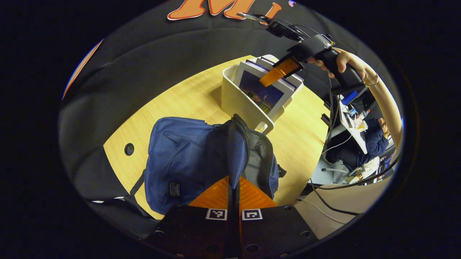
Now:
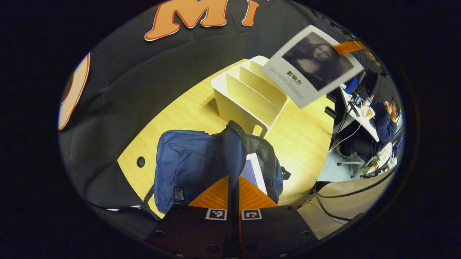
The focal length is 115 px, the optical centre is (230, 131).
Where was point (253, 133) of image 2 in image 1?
[256, 129]
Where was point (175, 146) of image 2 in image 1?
[172, 135]
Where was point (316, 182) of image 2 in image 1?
[307, 183]
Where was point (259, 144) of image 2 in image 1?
[258, 140]
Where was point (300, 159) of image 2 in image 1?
[294, 160]
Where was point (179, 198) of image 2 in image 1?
[174, 194]
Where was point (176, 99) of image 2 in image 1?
[175, 84]
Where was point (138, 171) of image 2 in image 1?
[126, 159]
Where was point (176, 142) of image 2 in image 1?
[173, 131]
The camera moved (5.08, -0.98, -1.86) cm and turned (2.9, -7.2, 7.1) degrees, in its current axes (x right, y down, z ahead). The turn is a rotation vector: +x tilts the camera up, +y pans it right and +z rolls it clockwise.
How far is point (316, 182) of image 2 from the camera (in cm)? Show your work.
Match in image 1: (307, 183)
Lens distortion: too large to triangulate
Estimated depth ~ 32.9 cm
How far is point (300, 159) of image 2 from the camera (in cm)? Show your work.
Match in image 1: (294, 160)
Lens distortion: too large to triangulate
Estimated depth ~ 37.6 cm
